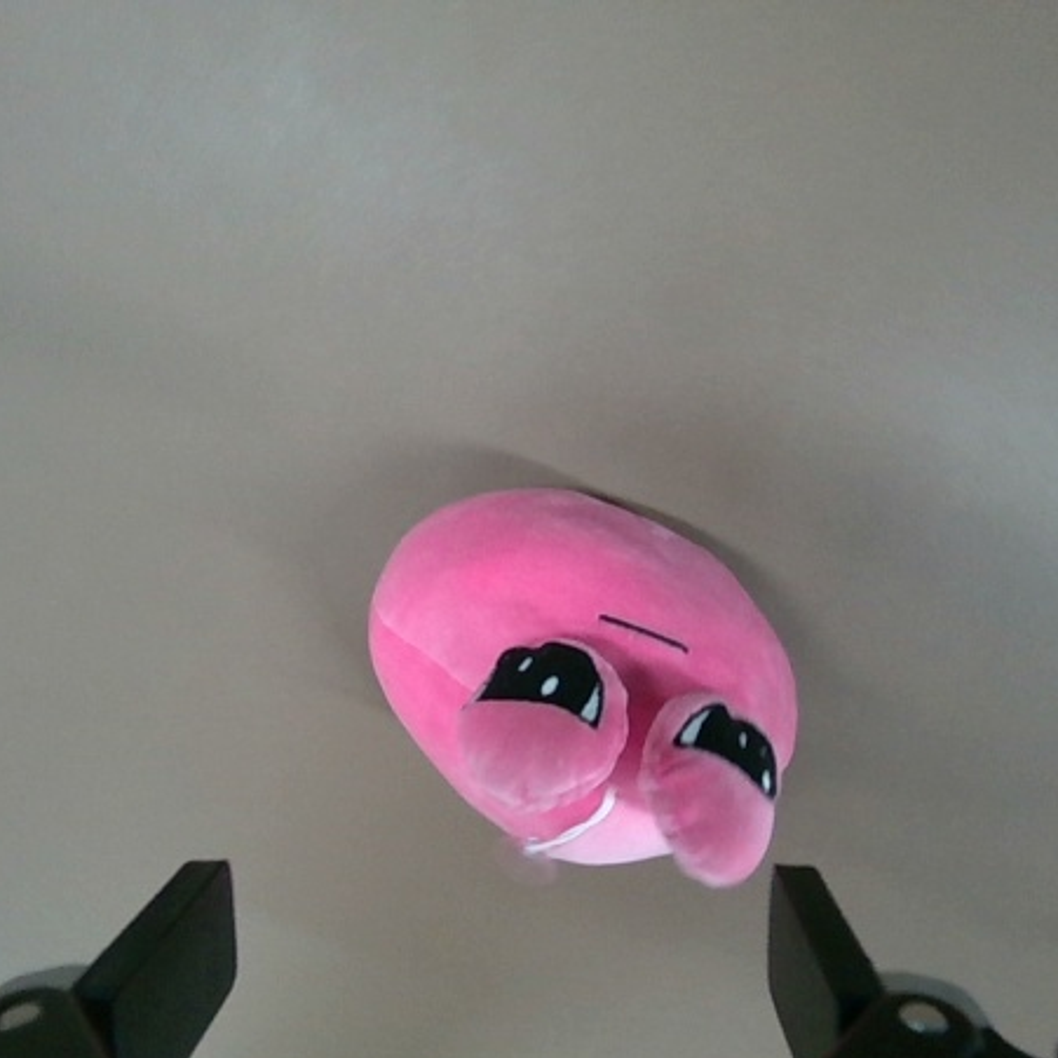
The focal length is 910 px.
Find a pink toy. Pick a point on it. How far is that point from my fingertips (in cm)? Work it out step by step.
Where the fingertips would meet: at (501, 916), depth ≈ 16.4 cm
Pink toy: at (575, 662), depth ≈ 30.0 cm
Ahead = object depth − fingertip depth = 30.0 − 16.4 = 13.6 cm
Right of the fingertips ≈ 1.6 cm
Down from the fingertips ≈ -3.3 cm
Total distance = √(ahead² + right² + down²) = √(13.6² + 1.6² + (-3.3)²) = 14.1 cm
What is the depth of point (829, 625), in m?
0.465
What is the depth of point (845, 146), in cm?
40.0
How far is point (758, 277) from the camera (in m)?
0.418
